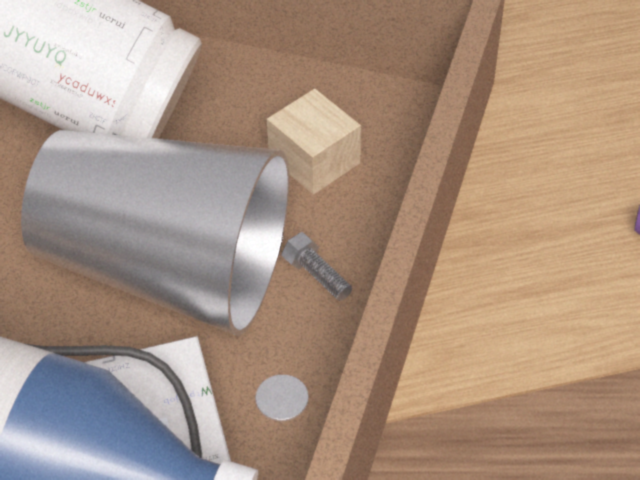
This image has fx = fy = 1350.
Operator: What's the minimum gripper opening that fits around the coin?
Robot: 2.4 cm
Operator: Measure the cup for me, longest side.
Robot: 12.9 cm
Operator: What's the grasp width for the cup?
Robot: 7.4 cm
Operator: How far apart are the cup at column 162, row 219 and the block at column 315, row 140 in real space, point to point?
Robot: 12.2 cm
